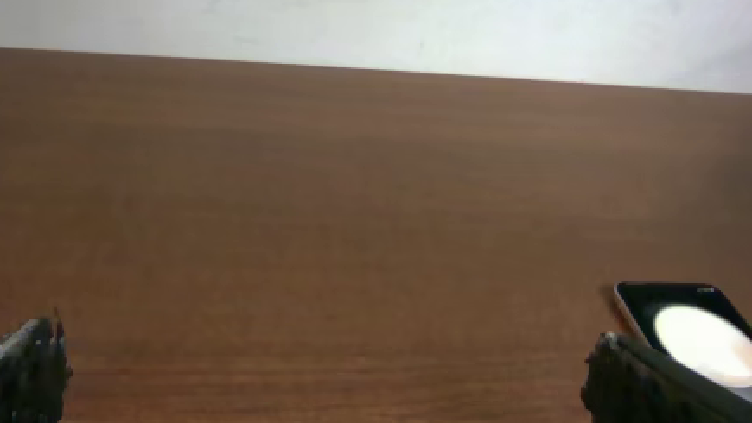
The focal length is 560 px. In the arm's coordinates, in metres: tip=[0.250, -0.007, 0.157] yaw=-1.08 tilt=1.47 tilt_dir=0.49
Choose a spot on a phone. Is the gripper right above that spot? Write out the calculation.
Phone: at (685, 316)
Where the gripper would land: below the picture
Gap right in the picture: about 0.219 m
Gap up in the picture: about 0.173 m
Picture right, in the arm's axes = (cos(yaw), sin(yaw)) = (cos(-1.08), sin(-1.08)) = (0.471, -0.882)
Picture up, in the arm's axes = (-sin(yaw), cos(yaw)) = (0.882, 0.471)
Move = gap right * picture right + gap up * picture up = 0.219 * (0.471, -0.882) + 0.173 * (0.882, 0.471) = (0.256, -0.112) m
New position = tip + move = (0.250, -0.007) + (0.256, -0.112) = (0.506, -0.119) m
Length of the move = sqrt(0.256^2 + (-0.112)^2) = 0.279 m
Lined up (within 0.02 m)? 0.279 >= 0.02, so no
